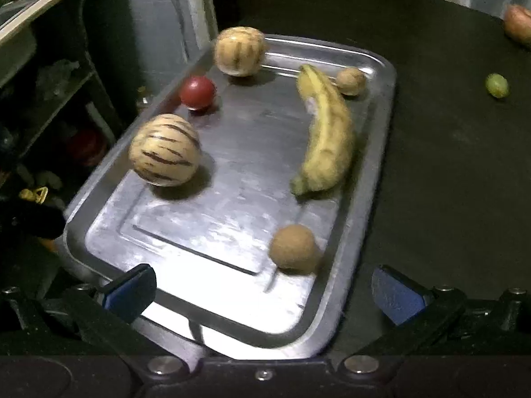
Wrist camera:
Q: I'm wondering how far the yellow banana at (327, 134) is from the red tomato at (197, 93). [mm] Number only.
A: 127
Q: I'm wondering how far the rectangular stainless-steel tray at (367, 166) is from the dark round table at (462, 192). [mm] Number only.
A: 83
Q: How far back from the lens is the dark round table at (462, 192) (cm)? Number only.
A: 23.1
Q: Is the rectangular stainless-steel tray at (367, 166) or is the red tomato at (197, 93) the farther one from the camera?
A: red tomato
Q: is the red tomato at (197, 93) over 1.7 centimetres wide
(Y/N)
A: Y
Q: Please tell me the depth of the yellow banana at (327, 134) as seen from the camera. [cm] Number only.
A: 22.9
